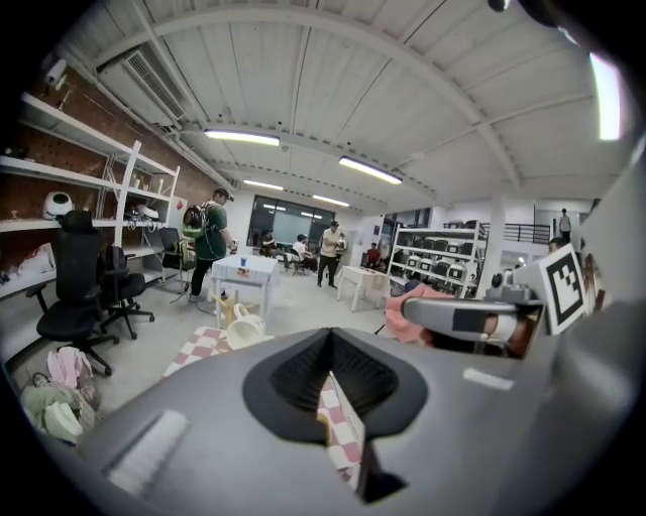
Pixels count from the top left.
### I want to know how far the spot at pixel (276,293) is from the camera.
Depth: 2.99 meters.

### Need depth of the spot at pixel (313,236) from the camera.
The camera is 5.53 meters from the spot at pixel (313,236).

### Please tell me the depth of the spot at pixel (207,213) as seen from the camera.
The depth is 1.56 meters.

